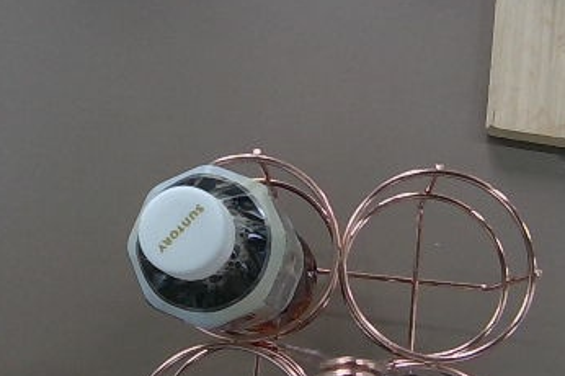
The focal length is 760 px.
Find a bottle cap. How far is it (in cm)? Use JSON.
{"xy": [186, 229], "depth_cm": 28.4}
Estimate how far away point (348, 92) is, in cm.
54.4
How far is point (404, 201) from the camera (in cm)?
51.8
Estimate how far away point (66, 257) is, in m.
0.51
